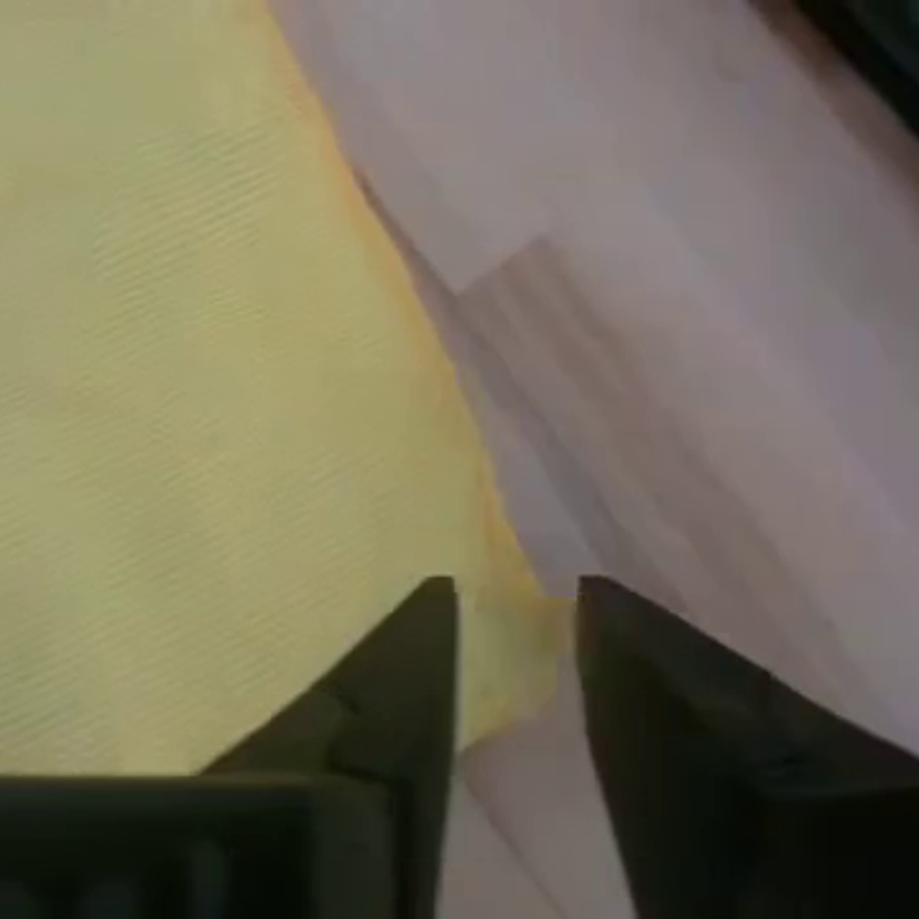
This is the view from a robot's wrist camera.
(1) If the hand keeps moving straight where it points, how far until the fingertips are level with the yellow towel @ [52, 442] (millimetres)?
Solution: Roughly 47 mm ahead of the tips.
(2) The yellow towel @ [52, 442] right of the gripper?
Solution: no
